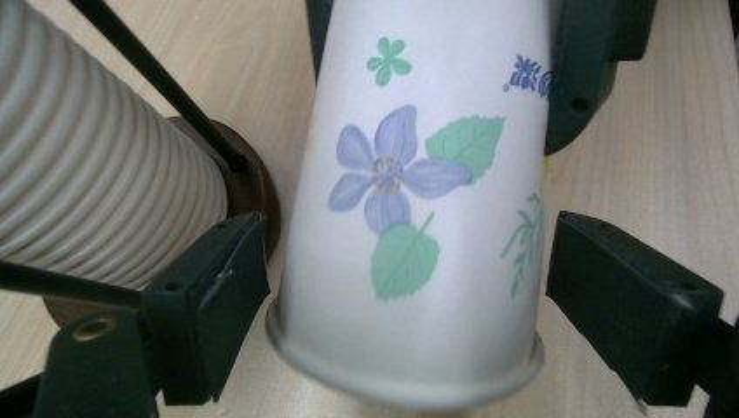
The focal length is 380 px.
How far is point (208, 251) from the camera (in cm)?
7.6
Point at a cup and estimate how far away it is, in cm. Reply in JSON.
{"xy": [401, 317], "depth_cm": 6.6}
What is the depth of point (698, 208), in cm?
13.9
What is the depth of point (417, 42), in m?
0.063
